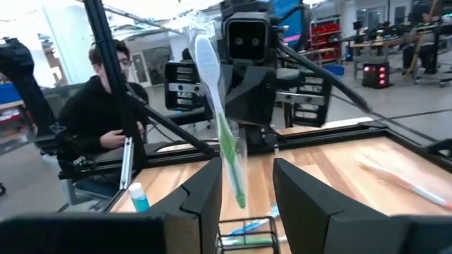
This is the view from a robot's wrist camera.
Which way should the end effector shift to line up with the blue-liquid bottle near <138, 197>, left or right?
left
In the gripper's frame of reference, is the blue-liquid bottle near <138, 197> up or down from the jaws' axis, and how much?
21.5 cm down
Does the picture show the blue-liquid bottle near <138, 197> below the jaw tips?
yes
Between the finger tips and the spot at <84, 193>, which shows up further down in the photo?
the spot at <84, 193>
